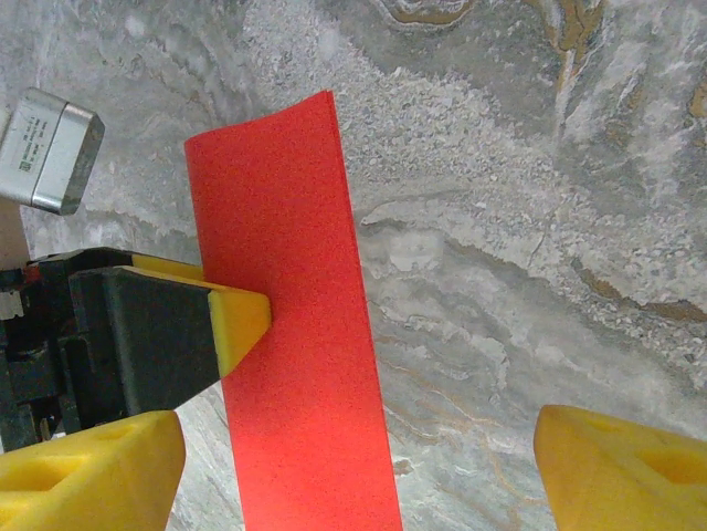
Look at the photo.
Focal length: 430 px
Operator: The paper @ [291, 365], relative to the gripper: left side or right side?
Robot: left
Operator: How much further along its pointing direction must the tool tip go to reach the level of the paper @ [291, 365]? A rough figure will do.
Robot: 0.10 meters
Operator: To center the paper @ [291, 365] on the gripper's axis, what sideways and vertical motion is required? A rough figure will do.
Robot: 0.03 meters to the left; 0.06 meters down
